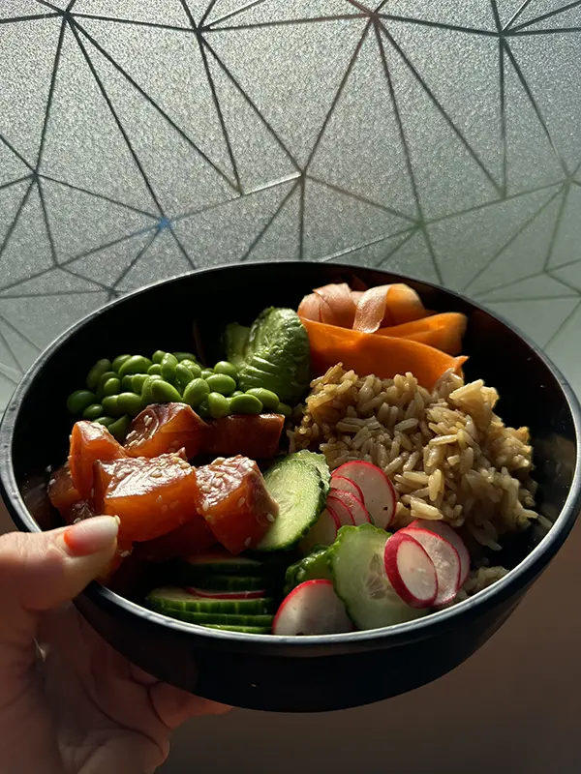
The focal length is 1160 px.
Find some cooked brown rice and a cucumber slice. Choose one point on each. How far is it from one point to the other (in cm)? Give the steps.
Cooked brown rice: at (426, 449), depth: about 37.0 cm
Cucumber slice: at (206, 604), depth: about 32.5 cm
Gap in the image plane: about 7.9 cm
Depth gap = 37.0 - 32.5 = 4.5 cm
Total distance = sqrt(gap in the image plane^2 + depth gap^2) = sqrt(7.9^2 + 4.5^2) = 9.1 cm
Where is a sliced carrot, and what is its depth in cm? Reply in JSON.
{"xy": [377, 353], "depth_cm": 39.6}
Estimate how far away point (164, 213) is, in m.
0.452
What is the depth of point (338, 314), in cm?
40.7
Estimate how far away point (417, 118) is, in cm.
43.7
